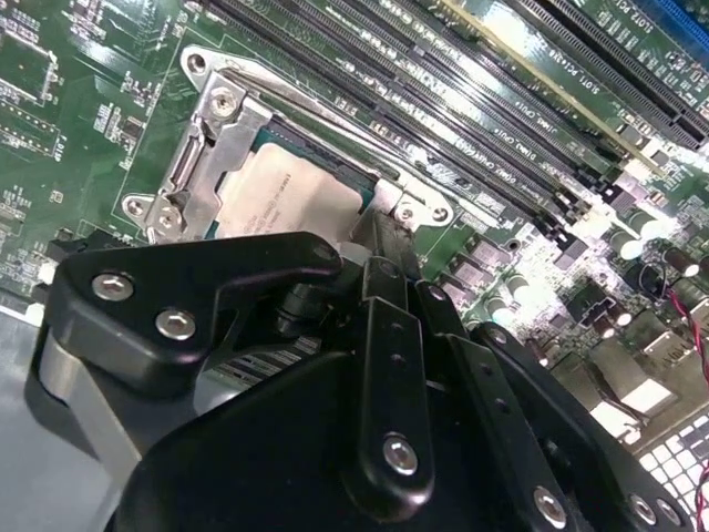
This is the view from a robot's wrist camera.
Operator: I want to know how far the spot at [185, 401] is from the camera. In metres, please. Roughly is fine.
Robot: 0.07 m
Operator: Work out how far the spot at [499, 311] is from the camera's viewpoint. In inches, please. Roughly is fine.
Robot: 7 in
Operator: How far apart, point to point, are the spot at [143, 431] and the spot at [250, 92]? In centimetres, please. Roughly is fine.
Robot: 11 cm
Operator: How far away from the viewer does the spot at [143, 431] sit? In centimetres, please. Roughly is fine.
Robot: 6 cm
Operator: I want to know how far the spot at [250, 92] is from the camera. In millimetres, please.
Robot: 137 mm
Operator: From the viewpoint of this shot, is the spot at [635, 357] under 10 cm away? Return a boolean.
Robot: false
